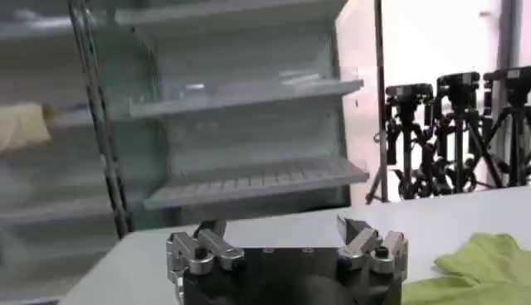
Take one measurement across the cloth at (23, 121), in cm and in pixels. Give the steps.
Physical size ≈ 15.7 cm
Endpoints: (23, 104), (25, 146)
Apparent size = √((25 - 23)² + (146 - 104)²) = 42 px
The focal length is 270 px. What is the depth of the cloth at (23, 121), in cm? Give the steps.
Distance from the camera = focal length × physical size / apparent size = 270 × 15.7 / 42 = 100.9 cm
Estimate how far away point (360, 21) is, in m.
1.10
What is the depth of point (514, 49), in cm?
159.2
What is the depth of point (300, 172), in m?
1.21
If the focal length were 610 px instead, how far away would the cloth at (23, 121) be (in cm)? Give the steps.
Distance from the camera = focal length × physical size / apparent size = 610 × 15.7 / 42 = 228.0 cm
